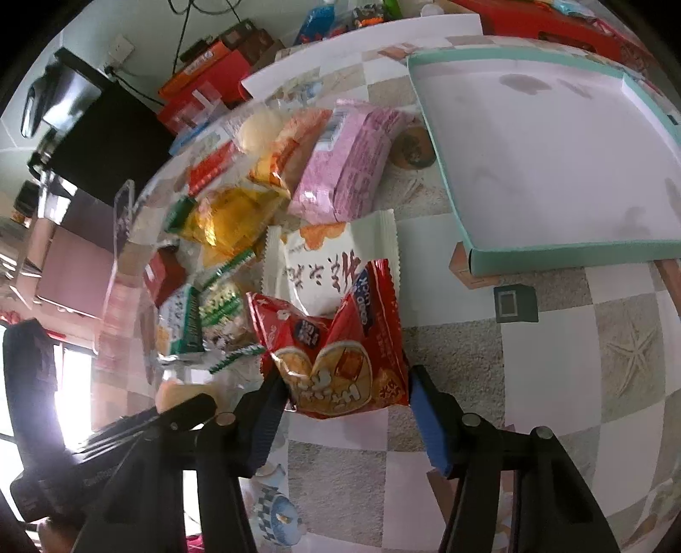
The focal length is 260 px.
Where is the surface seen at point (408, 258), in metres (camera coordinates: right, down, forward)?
(0.037, -0.024, 0.147)

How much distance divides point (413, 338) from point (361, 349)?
4.5cm

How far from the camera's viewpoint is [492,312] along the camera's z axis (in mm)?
120

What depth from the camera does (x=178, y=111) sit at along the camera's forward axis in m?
0.407

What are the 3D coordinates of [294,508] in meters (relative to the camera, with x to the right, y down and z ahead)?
(-0.032, 0.134, 0.127)

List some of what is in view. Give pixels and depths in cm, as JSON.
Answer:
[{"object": "red snack packet", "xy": [336, 357], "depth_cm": 9.6}, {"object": "checked tablecloth", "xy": [553, 366], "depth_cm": 9.8}, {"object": "teal-rimmed tray", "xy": [549, 158], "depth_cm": 12.0}]

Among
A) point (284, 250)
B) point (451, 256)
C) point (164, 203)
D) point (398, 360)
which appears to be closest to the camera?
point (398, 360)

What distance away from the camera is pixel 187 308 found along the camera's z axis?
0.183 metres

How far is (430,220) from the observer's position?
0.148 m

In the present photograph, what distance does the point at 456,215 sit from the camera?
10.9cm

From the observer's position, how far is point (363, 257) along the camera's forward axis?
13.2 cm

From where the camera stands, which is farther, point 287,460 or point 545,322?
point 287,460

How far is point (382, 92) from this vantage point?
8.07 inches

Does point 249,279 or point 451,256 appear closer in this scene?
point 451,256

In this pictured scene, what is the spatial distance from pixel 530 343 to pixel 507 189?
94 millimetres

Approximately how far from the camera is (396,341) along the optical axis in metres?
0.103

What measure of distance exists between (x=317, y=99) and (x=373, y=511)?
0.381 m

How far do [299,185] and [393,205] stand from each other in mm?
64
